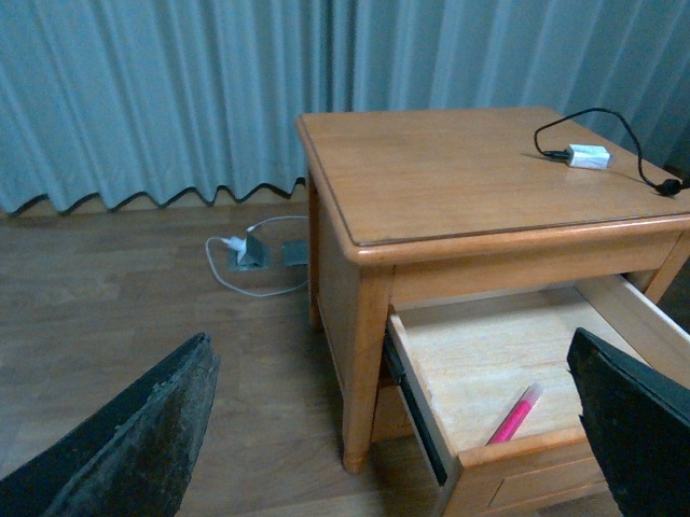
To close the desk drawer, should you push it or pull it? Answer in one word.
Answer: Push
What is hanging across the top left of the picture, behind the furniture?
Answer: A light blue curtain
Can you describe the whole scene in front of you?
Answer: I see a wooden desk standing on a wood floor, with a blue curtain behind it. A drawer is pulled open with a pink pen-like item inside, and a small white box with a black cable sits on the desktop. To the left, a white cord is plugged into an open floor outlet.
Tell me how far into the scene the pink marker at (514,414) sits, measured from the camera. Answer in a sentence.
Answer: The scene depth at the pink marker at (514,414) is 49.5 centimeters.
